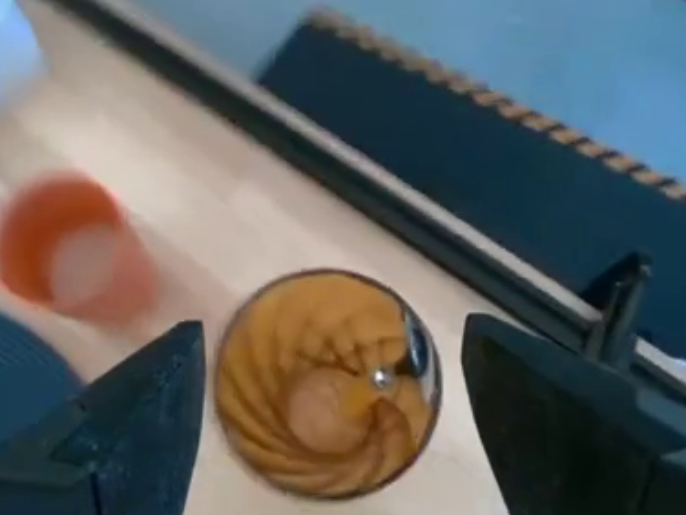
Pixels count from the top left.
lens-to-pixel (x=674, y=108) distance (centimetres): 139.3
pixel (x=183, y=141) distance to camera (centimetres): 46.1
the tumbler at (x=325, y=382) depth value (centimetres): 38.7
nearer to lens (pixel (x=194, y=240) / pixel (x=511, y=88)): pixel (x=194, y=240)
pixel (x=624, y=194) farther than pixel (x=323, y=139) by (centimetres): 82.8
